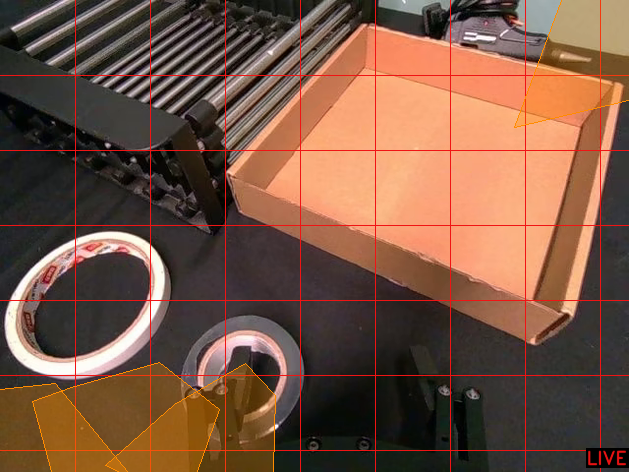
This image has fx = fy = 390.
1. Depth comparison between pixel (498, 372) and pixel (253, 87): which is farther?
pixel (253, 87)
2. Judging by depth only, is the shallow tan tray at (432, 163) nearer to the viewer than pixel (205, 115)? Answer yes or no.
No.
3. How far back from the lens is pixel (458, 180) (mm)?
276
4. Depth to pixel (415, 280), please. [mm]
220
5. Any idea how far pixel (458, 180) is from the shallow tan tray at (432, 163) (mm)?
23
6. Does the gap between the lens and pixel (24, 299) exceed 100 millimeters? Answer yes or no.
Yes.
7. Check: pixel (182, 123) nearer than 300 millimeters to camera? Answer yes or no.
Yes.
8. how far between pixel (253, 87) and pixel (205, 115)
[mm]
55
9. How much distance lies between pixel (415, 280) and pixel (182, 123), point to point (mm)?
150
